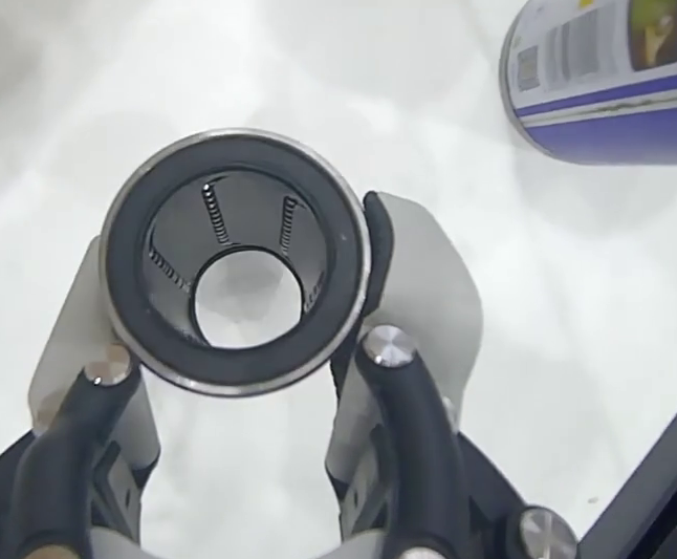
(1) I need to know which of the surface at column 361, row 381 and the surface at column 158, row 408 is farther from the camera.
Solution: The surface at column 158, row 408
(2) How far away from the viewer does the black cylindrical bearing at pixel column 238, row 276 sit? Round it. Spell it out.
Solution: Eighteen centimetres
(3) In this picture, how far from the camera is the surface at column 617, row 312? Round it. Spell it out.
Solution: Twenty centimetres
